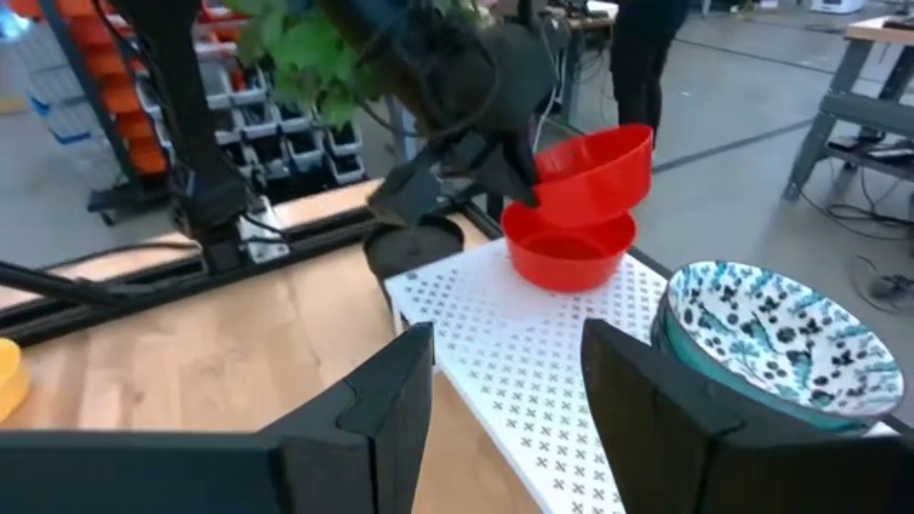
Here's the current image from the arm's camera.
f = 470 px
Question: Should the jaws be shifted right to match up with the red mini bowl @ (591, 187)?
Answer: yes

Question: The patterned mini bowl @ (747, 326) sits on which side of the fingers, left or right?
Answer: right

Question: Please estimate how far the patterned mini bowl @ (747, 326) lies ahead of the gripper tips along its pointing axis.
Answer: about 17.7 centimeters

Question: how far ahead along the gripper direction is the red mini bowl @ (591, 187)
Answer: about 23.7 centimeters

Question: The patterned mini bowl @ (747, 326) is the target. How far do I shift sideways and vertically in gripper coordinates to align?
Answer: right by 18.1 centimeters, down by 9.3 centimeters

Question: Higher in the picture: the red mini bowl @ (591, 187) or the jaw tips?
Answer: the red mini bowl @ (591, 187)

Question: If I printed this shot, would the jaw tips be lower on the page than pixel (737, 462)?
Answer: no

